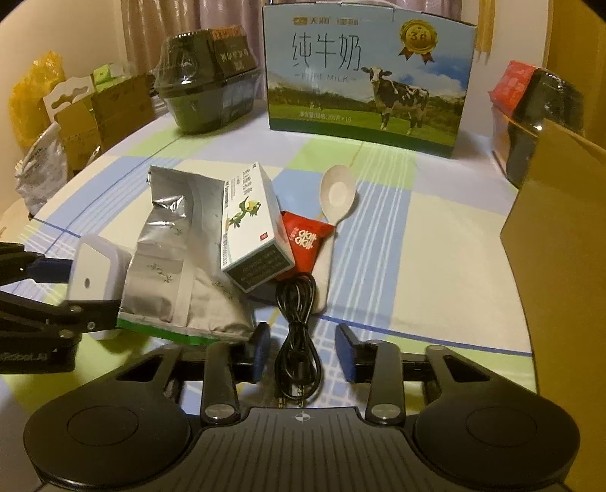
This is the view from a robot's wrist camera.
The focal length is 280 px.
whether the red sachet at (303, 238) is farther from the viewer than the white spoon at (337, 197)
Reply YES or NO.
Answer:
NO
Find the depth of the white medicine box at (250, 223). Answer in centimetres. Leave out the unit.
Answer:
17.4
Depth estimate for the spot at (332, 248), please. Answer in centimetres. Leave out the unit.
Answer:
21.7
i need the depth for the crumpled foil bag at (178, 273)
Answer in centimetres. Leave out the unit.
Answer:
14.9
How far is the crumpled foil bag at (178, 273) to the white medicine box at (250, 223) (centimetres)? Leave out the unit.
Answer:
5.4
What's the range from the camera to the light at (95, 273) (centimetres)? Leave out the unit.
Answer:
14.7
